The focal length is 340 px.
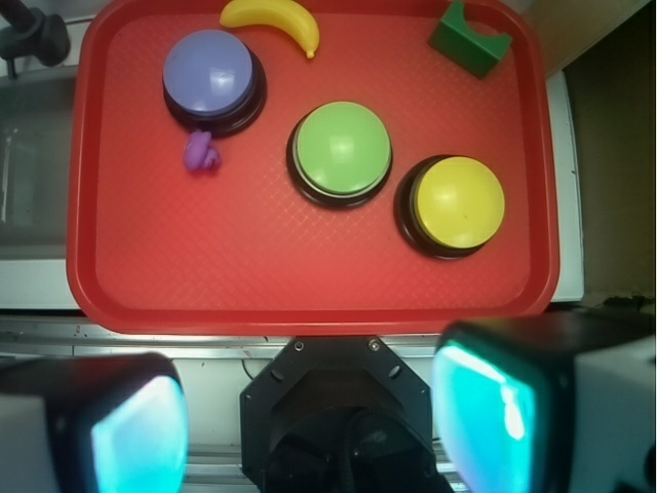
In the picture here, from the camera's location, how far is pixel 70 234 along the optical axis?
0.26 metres

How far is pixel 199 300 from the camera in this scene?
27.8 cm

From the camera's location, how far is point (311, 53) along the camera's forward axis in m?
0.28

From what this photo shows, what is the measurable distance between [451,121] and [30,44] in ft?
1.22

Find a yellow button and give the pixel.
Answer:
(461, 200)

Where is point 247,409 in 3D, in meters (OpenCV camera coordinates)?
(-0.049, 0.121, 0.256)

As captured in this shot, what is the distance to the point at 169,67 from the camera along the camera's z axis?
25.5 cm

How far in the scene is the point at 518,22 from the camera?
28.9 cm

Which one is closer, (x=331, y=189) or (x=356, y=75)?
(x=331, y=189)

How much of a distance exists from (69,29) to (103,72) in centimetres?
6.7

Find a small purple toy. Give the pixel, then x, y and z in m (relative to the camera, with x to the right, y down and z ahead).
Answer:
(201, 152), at (-0.085, -0.077, 0.260)

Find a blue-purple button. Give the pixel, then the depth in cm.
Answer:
(207, 71), 25.4 cm

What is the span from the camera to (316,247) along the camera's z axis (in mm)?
284

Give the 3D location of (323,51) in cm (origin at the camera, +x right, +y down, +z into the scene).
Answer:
(1.0, -17.6, 29.2)

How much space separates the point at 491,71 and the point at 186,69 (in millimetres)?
267

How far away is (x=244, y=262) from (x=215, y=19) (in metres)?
0.22

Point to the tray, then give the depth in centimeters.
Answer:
[256, 267], 28.1 centimeters

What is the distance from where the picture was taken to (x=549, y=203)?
0.28 meters

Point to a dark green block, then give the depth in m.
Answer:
(469, 41), 0.271 m

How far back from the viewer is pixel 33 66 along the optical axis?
283 mm

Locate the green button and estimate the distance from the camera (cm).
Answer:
(342,148), 25.4 cm
